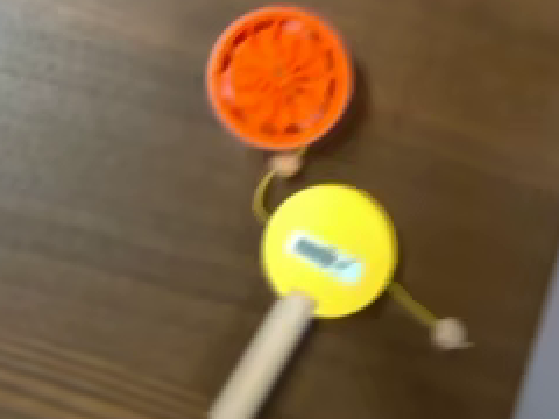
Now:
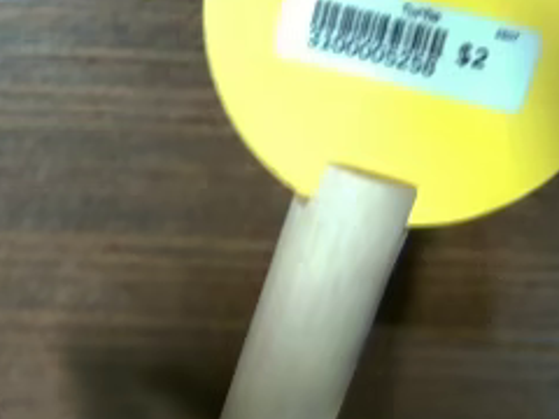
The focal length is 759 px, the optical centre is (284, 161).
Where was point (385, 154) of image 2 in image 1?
[311, 290]
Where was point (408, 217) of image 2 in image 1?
[314, 311]
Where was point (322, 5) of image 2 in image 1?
[301, 240]
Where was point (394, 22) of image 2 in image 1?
[321, 249]
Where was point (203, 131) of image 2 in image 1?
[251, 272]
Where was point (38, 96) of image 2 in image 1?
[199, 247]
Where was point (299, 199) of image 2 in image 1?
[279, 298]
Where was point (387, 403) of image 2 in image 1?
[291, 391]
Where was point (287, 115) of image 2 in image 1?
[283, 270]
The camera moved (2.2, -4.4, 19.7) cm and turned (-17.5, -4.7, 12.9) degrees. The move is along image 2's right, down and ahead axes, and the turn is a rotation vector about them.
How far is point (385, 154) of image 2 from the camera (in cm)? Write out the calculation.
Match in image 1: (311, 290)
Lens distortion: small
With the camera's turn undone = (311, 290) rotated by (17.5, 4.7, -12.9) degrees = (375, 42)
Shift in y = 42 − 154 = -112 px
Pixels from centre = 42 − 161 = -119 px
Depth = (focal length × move down − pixels from centre × move ahead) ÷ shift = (759 × (-4.4) − (-119) × 19.7) ÷ (-112) = (-3339.6 − (-2344.3)) ÷ (-112) = -995.3 ÷ (-112) = 8.9 cm
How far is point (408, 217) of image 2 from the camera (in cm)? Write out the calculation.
Match in image 1: (314, 311)
Lens distortion: small
With the camera's turn undone = (314, 311) rotated by (17.5, 4.7, -12.9) degrees = (383, 61)
Shift in y = 61 − 217 = -156 px
Pixels from centre = 61 − 161 = -100 px
Depth = (focal length × move down − pixels from centre × move ahead) ÷ shift = (759 × (-4.4) − (-100) × 19.7) ÷ (-156) = (-3339.6 − (-1970)) ÷ (-156) = -1369.6 ÷ (-156) = 8.8 cm
